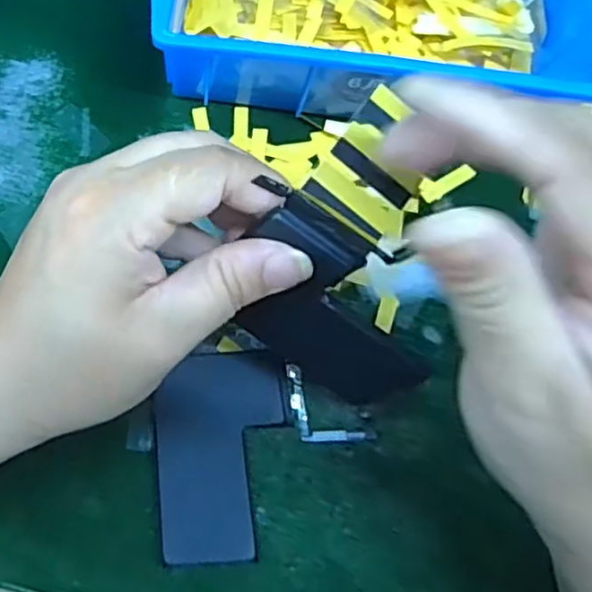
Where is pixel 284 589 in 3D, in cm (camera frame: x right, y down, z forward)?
(-1.0, 10.6, 28.1)

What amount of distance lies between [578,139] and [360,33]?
7.09 inches

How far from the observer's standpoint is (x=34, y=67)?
0.304 metres

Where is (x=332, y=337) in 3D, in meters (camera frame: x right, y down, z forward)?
(0.012, 0.014, 0.298)

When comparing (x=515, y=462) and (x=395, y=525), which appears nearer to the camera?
(x=515, y=462)

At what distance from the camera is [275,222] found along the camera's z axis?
193mm

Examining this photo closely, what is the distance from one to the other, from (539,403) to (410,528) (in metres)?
0.143

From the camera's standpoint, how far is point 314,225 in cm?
19.3

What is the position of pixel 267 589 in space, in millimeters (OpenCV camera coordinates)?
(-17, 106, 280)

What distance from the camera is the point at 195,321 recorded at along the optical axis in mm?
189

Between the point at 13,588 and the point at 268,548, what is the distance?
10.1 centimetres

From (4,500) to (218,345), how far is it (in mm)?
109

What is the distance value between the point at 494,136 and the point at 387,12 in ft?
0.617

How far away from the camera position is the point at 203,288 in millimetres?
189

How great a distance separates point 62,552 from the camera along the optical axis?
26.6 centimetres

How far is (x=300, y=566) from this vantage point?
28.4cm

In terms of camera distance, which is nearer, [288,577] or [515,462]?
[515,462]

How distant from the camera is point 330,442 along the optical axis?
0.963ft

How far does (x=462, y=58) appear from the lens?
1.076ft
